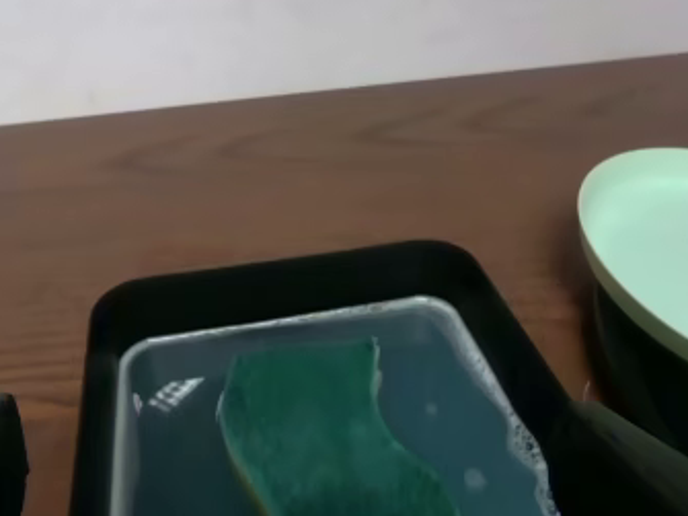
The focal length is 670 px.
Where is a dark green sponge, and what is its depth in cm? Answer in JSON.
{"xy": [354, 502], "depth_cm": 23.2}
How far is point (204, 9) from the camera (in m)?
0.573
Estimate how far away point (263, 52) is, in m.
0.600
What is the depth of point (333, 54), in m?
0.612
